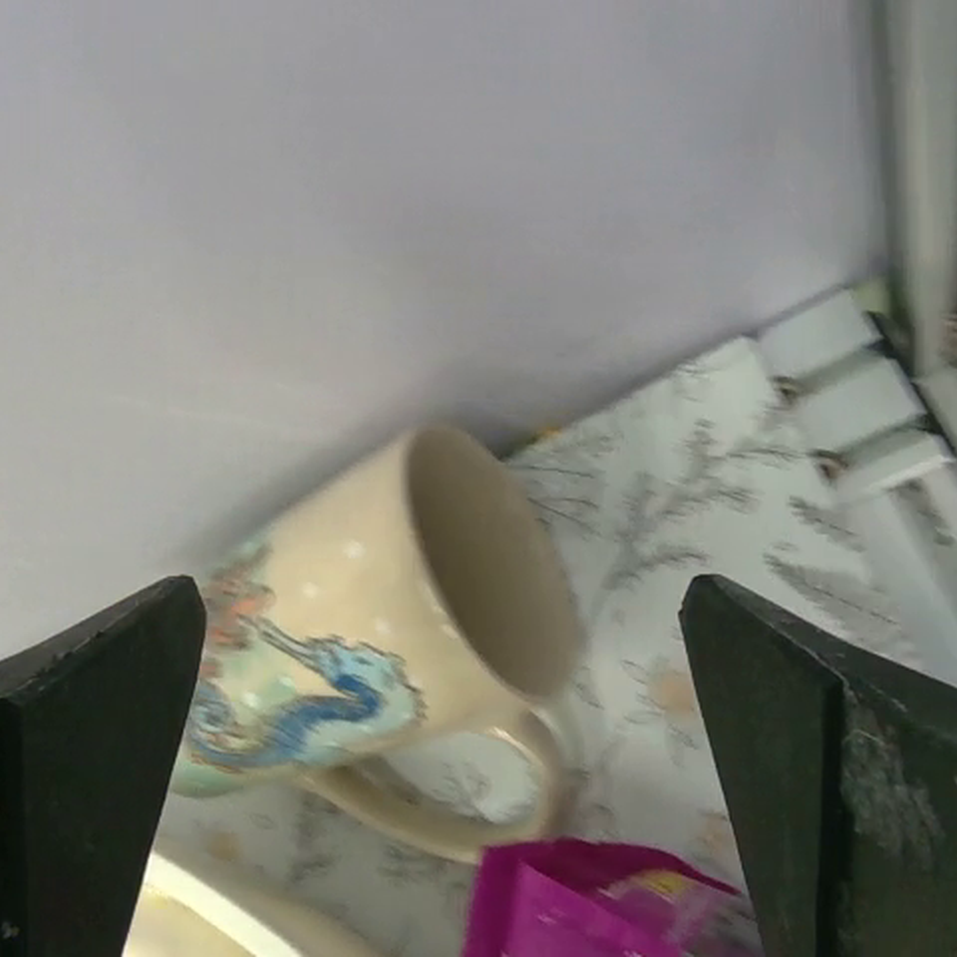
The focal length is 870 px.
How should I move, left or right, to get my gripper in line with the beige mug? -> Left
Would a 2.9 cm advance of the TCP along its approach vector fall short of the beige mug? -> Yes
